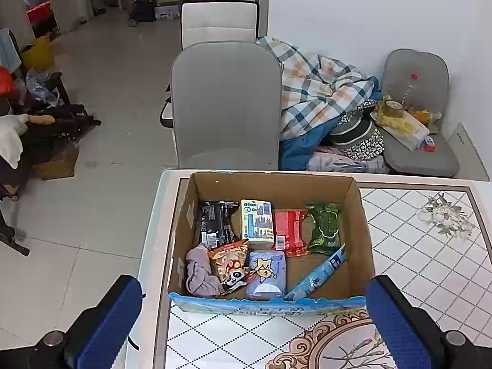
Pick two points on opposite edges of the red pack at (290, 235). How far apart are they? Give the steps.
Real size: about 9.2 cm
Edge pixels: (290, 210), (291, 256)
Size in pixels = sqrt((291 - 290)^2 + (256 - 210)^2) = 46 px
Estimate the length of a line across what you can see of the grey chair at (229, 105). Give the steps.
Real size: about 36.8 cm
Edge pixels: (172, 105), (280, 105)
Size in pixels = 280 - 172 = 108 px
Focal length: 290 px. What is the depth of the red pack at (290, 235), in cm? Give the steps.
Depth = focal length * real size / size in pixels = 290 * 9.2 / 46 = 58.0 cm
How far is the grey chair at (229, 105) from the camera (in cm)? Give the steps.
Depth = focal length * real size / size in pixels = 290 * 36.8 / 108 = 98.8 cm
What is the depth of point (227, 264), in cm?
49.9
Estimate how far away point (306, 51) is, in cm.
116.9
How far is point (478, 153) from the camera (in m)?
0.96
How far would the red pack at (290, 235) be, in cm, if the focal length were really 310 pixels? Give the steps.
Depth = focal length * real size / size in pixels = 310 * 9.2 / 46 = 62.0 cm
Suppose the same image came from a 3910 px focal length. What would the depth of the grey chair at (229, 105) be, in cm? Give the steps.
Depth = focal length * real size / size in pixels = 3910 * 36.8 / 108 = 1332.3 cm
